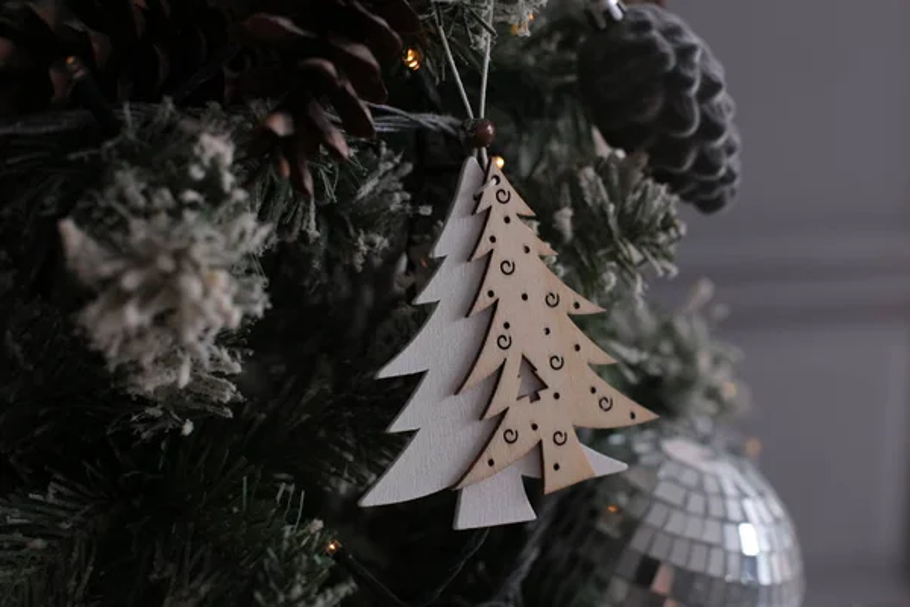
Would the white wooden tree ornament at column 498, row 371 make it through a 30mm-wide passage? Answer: Nope
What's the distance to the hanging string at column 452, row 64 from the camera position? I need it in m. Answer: Estimated at 0.33m.
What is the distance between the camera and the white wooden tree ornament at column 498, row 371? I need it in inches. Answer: The depth is 13in.
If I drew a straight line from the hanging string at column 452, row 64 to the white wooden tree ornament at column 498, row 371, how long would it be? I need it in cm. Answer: Straight line: 8cm.
